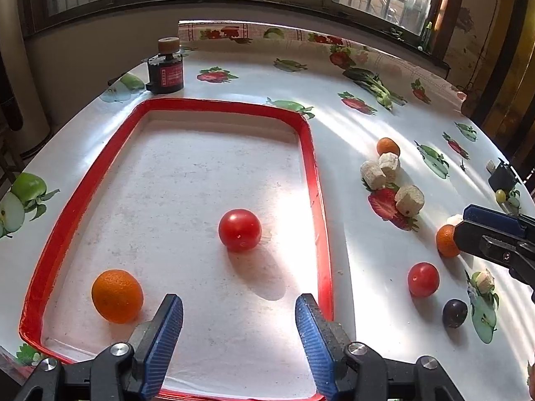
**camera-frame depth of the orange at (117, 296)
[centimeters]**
The camera is 14 cm from the orange at (117, 296).

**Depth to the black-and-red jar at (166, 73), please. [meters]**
It's 0.33 m away.

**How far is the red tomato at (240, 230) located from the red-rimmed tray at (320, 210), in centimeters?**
I get 7 cm.

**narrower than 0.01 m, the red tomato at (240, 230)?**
nope

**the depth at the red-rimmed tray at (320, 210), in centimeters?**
Estimated at 20 cm.

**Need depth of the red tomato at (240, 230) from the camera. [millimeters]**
Somewhere near 180 mm.

